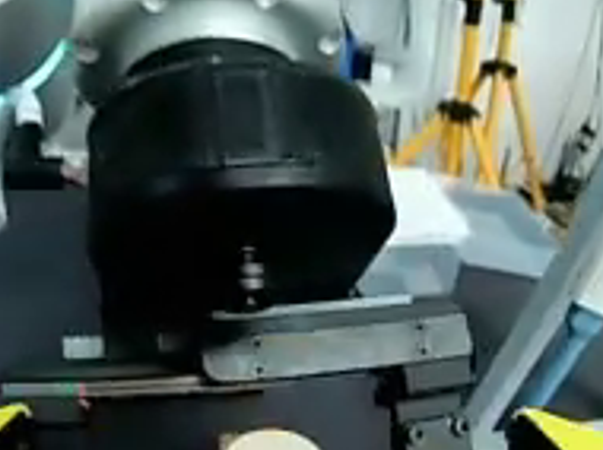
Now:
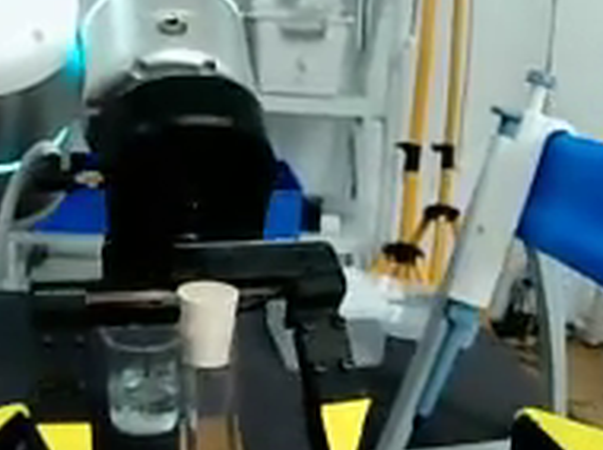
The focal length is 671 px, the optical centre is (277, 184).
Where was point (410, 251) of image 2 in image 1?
[466, 110]
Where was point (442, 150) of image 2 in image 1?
[504, 3]
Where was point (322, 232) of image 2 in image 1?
[374, 84]
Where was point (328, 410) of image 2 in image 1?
out of view
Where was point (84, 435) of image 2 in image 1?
out of view
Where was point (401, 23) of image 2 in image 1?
out of view
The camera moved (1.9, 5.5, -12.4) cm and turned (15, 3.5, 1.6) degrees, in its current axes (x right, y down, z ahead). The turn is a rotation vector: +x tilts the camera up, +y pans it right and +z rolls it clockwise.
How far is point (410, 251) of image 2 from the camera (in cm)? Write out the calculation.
Match in image 1: (466, 110)
Lens distortion: too large to triangulate
Depth by eye ≈ 189.0 cm
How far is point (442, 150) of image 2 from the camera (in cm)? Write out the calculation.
Match in image 1: (504, 3)
Lens distortion: too large to triangulate
Depth by eye ≈ 210.7 cm
